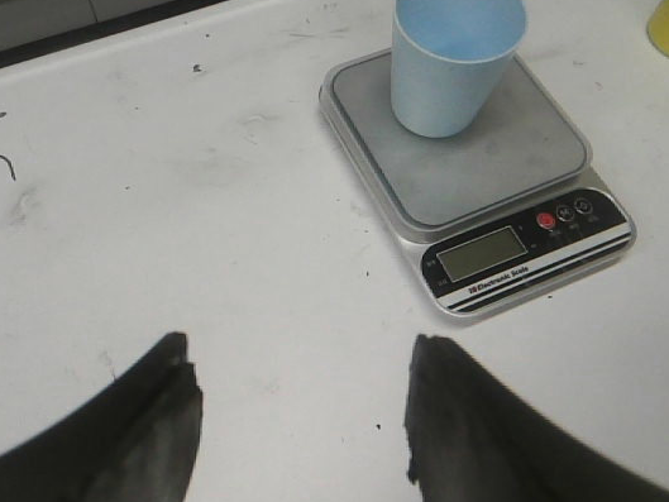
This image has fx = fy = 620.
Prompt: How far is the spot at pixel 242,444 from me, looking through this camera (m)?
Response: Estimated at 0.352 metres.

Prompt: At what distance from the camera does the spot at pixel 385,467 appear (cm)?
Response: Its depth is about 35.1 centimetres.

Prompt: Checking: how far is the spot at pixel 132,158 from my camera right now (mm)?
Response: That's 437 millimetres.

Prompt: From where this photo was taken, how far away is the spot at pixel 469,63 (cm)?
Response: 33.2 centimetres from the camera.

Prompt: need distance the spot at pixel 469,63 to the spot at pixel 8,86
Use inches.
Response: 13.5 inches

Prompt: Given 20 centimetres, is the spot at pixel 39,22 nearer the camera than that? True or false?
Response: false

